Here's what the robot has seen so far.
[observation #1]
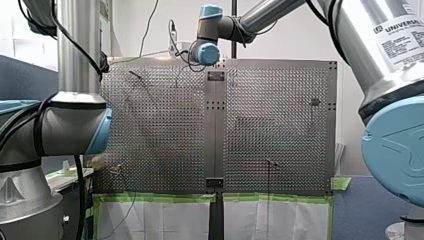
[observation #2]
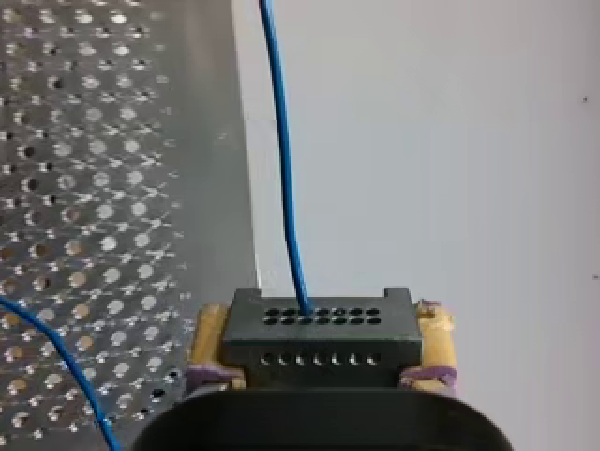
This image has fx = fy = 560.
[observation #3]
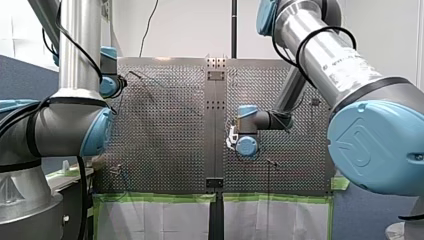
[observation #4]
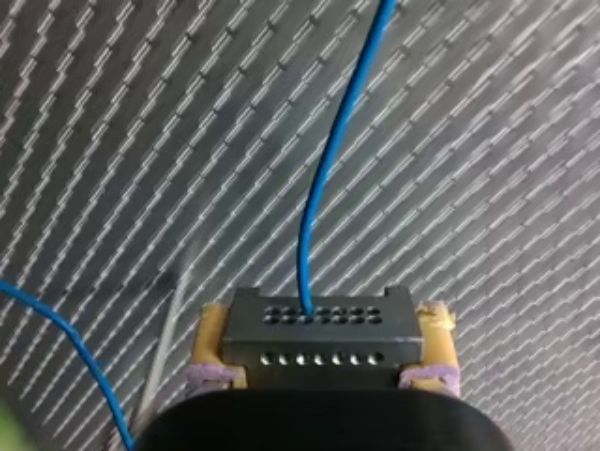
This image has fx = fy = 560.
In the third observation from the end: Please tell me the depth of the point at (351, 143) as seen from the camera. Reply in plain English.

Looking through the camera, the point at (351, 143) is about 41.2 cm away.

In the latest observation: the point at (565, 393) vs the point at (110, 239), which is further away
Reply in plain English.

Of the point at (565, 393) and the point at (110, 239), the more distant from the viewpoint is the point at (565, 393).

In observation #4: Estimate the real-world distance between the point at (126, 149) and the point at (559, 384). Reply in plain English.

The Euclidean distance from the point at (126, 149) to the point at (559, 384) measures 35.3 cm.

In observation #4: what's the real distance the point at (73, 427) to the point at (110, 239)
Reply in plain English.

The straight-line distance between the point at (73, 427) and the point at (110, 239) is 24.4 cm.

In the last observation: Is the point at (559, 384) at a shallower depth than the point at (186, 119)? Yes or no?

no

